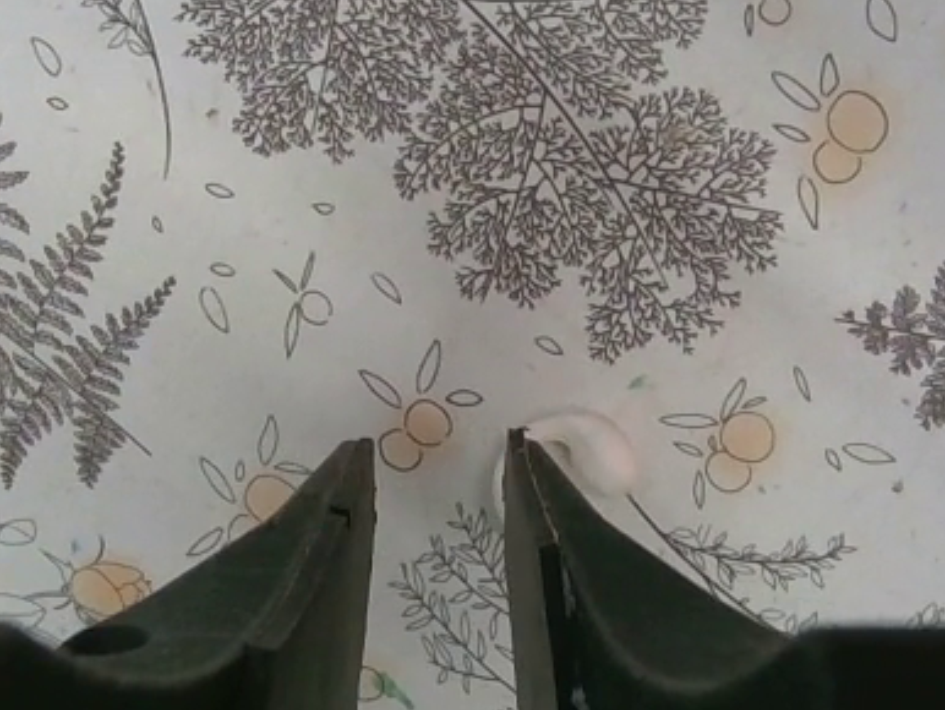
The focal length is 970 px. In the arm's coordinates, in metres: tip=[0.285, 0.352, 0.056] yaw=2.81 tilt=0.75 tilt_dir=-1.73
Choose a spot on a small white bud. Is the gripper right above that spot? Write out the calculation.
Small white bud: at (593, 451)
Spot straight below the gripper: (473, 410)
Error right in the picture ≈ 0.023 m
Error up in the picture ≈ -0.007 m
Picture right, in the arm's axes = (cos(yaw), sin(yaw)) = (cos(2.81), sin(2.81)) = (-0.946, 0.326)
Picture up, in the arm's axes = (-sin(yaw), cos(yaw)) = (-0.326, -0.946)
Move = error right × picture right + error up × picture up = 0.023 × (-0.946, 0.326) + (-0.007) × (-0.326, -0.946) = (-0.019, 0.014) m
Target = tip + move = (0.285, 0.352) + (-0.019, 0.014) = (0.266, 0.366) m
Distance to move = √((-0.019)² + 0.014²) = 0.024 m
Lined up (within 0.02 m)? 0.024 ≥ 0.02, so no
